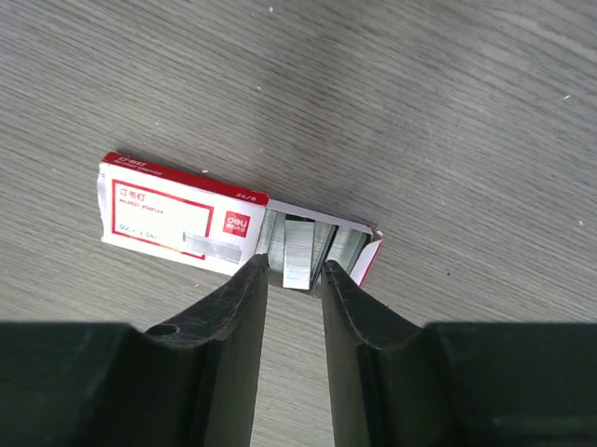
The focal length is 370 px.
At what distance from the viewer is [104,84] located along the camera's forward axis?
139 millimetres

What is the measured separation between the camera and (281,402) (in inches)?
8.66

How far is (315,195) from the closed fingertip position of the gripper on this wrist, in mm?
31

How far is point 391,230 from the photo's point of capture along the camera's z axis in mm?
157

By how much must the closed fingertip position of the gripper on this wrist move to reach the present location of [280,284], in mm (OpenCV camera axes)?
(-6, 10, 18)

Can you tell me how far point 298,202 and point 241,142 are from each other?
34mm

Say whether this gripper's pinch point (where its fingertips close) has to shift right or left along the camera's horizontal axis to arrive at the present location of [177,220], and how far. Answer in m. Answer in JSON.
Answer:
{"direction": "left", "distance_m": 0.048}

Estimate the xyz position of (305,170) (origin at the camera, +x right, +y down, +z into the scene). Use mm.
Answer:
(2, -21, 148)

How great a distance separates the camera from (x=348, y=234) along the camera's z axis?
0.498ft

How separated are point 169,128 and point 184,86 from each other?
1.8cm

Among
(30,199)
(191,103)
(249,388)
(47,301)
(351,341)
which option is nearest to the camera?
(351,341)

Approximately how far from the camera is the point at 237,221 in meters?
0.15

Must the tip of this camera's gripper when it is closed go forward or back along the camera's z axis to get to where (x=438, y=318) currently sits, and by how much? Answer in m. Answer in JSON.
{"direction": "forward", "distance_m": 0.028}

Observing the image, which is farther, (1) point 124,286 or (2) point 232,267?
(1) point 124,286

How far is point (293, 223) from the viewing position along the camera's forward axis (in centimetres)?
15.1

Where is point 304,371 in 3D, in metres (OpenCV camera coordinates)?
(0.003, 0.083, 0.205)

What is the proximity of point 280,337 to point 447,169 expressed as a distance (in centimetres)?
11.9

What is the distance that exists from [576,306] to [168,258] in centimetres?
18.7

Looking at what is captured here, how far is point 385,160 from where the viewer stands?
14.3 centimetres

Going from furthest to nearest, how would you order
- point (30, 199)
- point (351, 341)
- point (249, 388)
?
point (30, 199)
point (249, 388)
point (351, 341)

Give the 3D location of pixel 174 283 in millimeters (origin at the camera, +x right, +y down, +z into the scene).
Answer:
(-63, 30, 183)

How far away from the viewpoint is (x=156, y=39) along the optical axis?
130 millimetres

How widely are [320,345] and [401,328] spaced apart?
123 millimetres

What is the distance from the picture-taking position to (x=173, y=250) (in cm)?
15.8

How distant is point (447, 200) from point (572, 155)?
0.154 ft

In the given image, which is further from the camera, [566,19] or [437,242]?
[437,242]

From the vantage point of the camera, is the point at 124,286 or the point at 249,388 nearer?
the point at 249,388
